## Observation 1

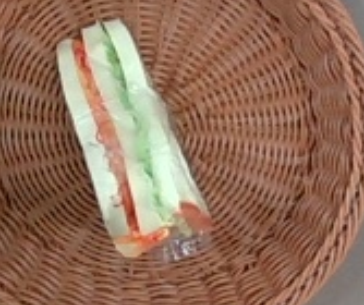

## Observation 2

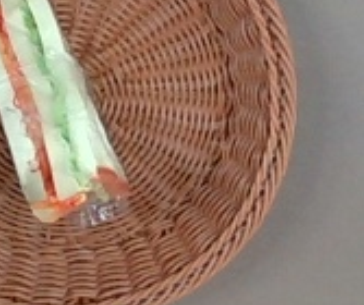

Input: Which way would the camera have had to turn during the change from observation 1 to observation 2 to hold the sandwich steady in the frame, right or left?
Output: left
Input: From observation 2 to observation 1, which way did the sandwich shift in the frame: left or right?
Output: right
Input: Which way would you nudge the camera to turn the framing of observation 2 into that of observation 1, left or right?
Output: left
